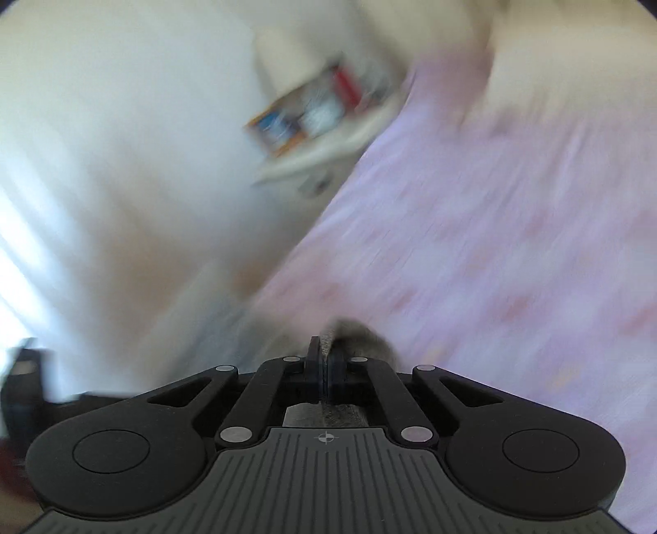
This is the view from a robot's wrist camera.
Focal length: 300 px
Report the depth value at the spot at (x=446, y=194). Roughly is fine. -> Estimated at 29 cm.
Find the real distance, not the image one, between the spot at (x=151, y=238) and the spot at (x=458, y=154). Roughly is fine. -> It comes to 88 cm.
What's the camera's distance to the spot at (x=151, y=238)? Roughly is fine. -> The depth is 85 cm.
